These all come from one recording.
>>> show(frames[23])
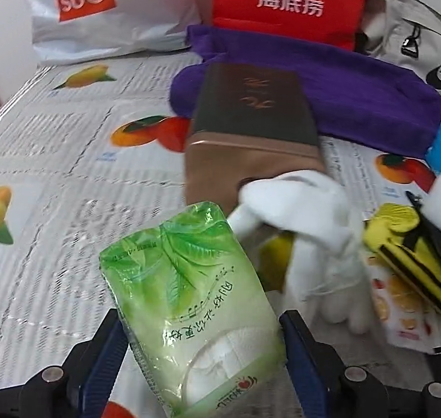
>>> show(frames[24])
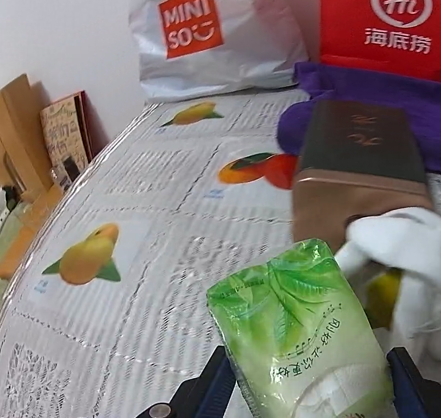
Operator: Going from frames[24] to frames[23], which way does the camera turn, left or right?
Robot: right
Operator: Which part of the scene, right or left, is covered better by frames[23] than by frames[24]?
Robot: right
